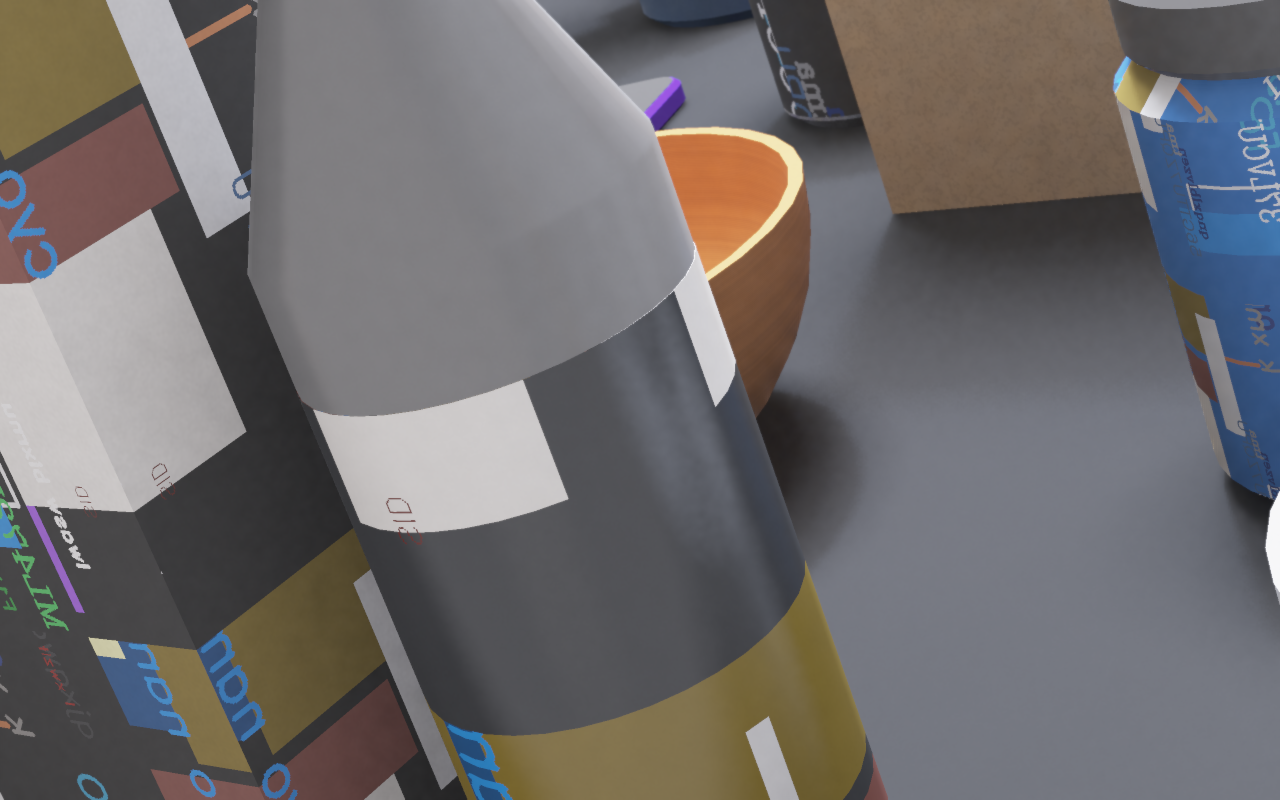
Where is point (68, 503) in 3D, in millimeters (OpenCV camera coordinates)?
(-79, 14, 361)

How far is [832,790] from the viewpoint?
1.183 feet

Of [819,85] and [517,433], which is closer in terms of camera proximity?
[517,433]

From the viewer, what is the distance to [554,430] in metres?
0.33

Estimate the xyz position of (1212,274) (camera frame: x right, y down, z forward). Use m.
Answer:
(0.093, -0.020, 0.427)

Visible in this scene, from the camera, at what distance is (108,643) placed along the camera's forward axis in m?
0.37

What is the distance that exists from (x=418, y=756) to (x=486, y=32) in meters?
0.12

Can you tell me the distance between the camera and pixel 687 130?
0.58m

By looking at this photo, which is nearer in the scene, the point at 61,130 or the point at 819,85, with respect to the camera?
the point at 61,130

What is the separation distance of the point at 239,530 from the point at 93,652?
0.03 metres

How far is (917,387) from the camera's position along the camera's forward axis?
54.8 centimetres

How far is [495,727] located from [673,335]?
5.9 cm

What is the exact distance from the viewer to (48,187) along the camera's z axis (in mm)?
342

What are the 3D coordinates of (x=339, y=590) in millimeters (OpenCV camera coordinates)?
(-44, 28, 379)

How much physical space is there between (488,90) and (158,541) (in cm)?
8.1

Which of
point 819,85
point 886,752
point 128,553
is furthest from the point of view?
point 819,85

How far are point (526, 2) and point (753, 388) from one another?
0.19 m

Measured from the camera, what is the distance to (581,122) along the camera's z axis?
0.33m

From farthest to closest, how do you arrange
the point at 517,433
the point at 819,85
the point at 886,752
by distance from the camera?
the point at 819,85 → the point at 886,752 → the point at 517,433

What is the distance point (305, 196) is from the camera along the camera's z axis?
32.5cm

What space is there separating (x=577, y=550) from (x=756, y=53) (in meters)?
0.51

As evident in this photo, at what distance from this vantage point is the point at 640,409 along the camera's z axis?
13.07 inches

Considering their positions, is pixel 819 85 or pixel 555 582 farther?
pixel 819 85
